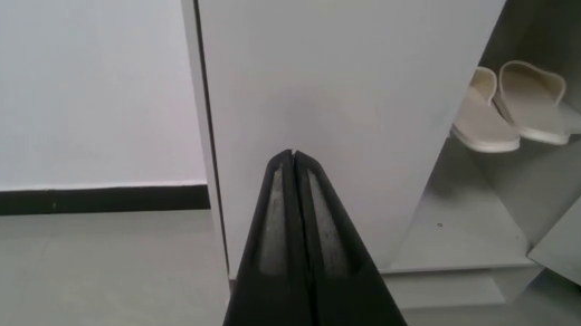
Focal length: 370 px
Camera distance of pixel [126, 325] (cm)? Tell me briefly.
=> Maybe 59.5 cm.
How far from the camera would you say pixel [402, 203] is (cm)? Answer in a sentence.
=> The depth is 44.5 cm.
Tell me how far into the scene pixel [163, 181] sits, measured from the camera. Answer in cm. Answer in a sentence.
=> I'd say 73.5 cm.
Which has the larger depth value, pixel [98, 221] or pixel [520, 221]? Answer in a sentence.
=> That's pixel [98, 221].
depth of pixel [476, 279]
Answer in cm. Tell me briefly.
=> Close to 68.4 cm.
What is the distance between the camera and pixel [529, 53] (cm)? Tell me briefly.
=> Approximately 59.8 cm.
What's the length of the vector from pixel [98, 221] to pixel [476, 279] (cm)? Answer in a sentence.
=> I'd say 75.1 cm.
